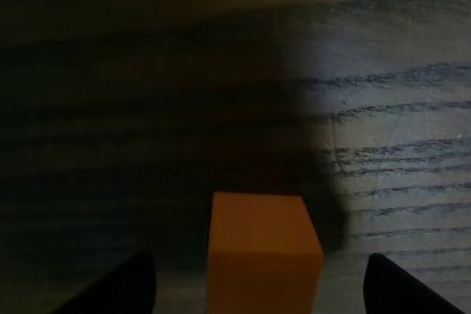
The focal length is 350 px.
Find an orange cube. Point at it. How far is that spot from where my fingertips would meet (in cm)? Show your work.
Where the fingertips would meet: at (256, 274), depth ≈ 9.6 cm
Orange cube: at (264, 245), depth ≈ 7.7 cm
Ahead = object depth - fingertip depth = 7.7 - 9.6 = -1.9 cm
Right of the fingertips ≈ 0.2 cm
Down from the fingertips ≈ -1.4 cm
Total distance = √(ahead² + right² + down²) = √((-1.9)² + 0.2² + (-1.4)²) = 2.4 cm
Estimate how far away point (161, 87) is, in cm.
8.7
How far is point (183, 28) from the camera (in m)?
0.08
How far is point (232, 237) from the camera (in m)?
0.08
